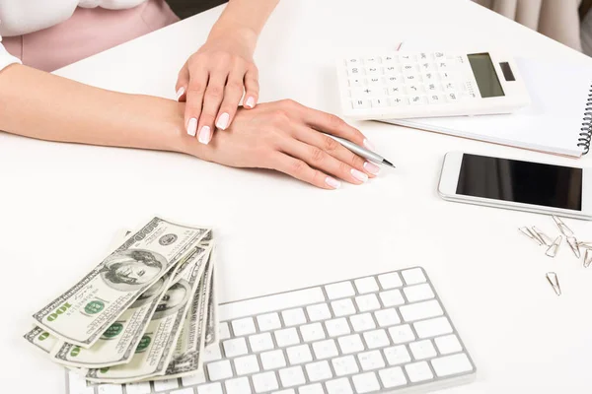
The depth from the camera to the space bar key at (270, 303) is 793 mm.
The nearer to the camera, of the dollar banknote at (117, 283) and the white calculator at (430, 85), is the dollar banknote.
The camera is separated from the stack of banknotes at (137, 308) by 783 mm.
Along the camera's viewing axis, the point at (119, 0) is 1159 mm out.
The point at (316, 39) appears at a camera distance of 1104 mm.
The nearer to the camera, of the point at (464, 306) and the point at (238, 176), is the point at (464, 306).
